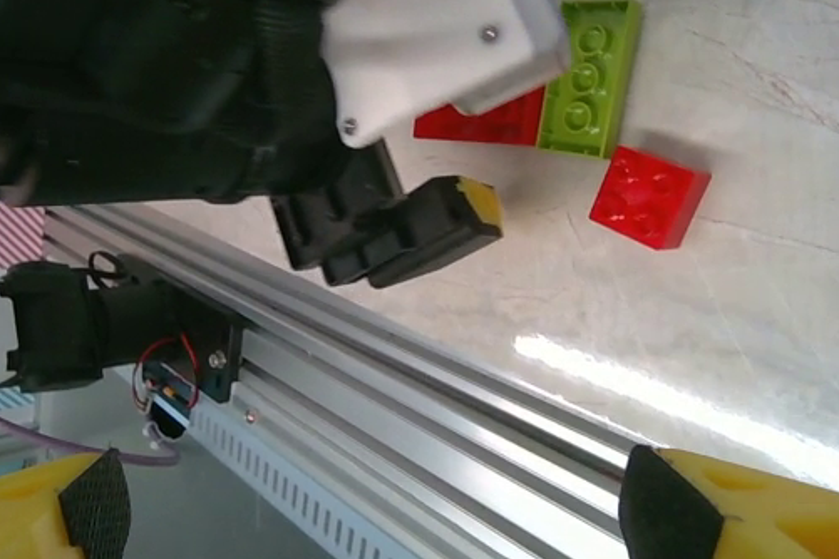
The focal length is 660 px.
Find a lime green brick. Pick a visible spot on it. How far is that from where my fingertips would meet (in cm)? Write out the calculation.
Where the fingertips would meet: pixel (373, 484), depth ≈ 9.3 cm
Lime green brick: pixel (588, 96), depth ≈ 27.3 cm
Ahead = object depth - fingertip depth = 27.3 - 9.3 = 18.0 cm
Right of the fingertips ≈ 9.2 cm
Down from the fingertips ≈ -9.3 cm
Total distance = √(ahead² + right² + down²) = √(18.0² + 9.2² + (-9.3)²) = 22.3 cm
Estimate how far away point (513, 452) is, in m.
0.315
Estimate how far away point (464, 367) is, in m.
0.334
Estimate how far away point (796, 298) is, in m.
0.229
